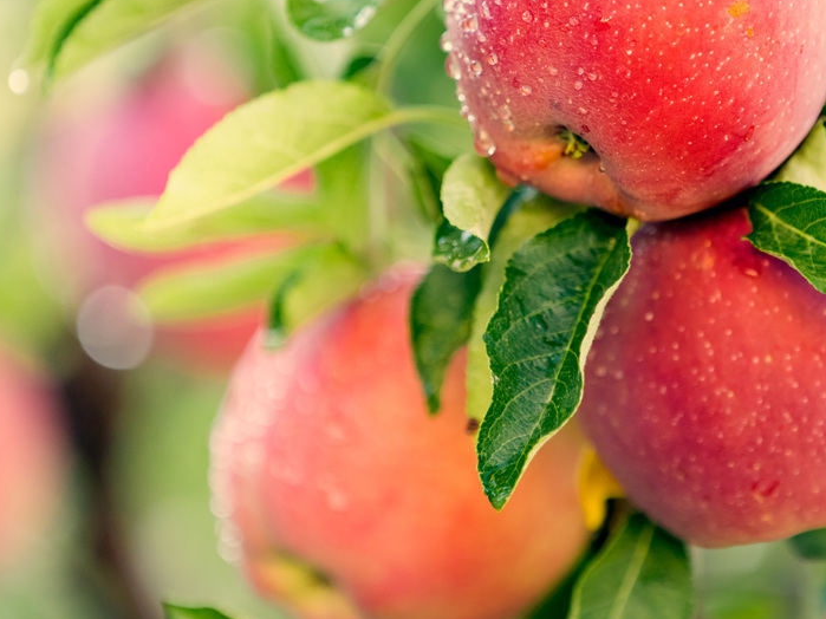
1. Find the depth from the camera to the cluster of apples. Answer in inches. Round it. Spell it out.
Twelve inches
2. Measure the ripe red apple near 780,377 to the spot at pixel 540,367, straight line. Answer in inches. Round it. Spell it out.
Two inches
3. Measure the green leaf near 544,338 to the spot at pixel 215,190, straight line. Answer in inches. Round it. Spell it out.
Three inches
